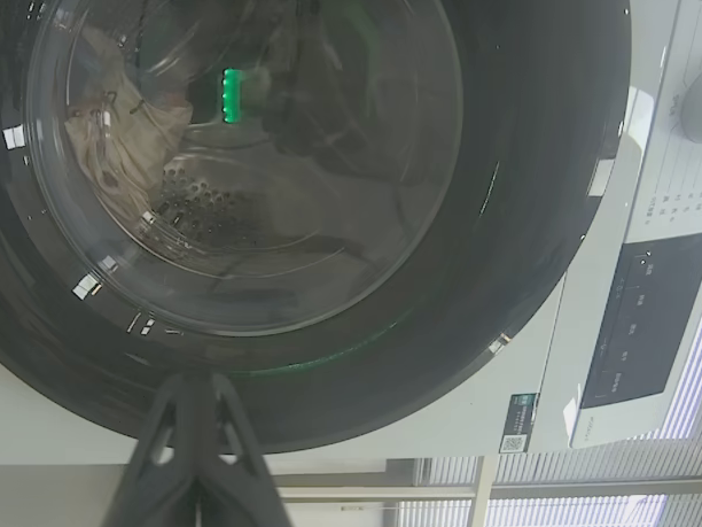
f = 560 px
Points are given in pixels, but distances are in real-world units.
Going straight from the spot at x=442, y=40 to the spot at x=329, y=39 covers 0.073 metres.
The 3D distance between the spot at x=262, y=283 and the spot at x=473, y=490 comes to 0.504 metres.
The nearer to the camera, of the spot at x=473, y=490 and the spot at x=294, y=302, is the spot at x=294, y=302.
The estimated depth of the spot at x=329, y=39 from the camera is 0.406 metres.
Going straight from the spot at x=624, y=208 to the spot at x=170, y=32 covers 0.356 metres.
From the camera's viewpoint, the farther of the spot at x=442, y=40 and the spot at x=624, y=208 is the spot at x=624, y=208.
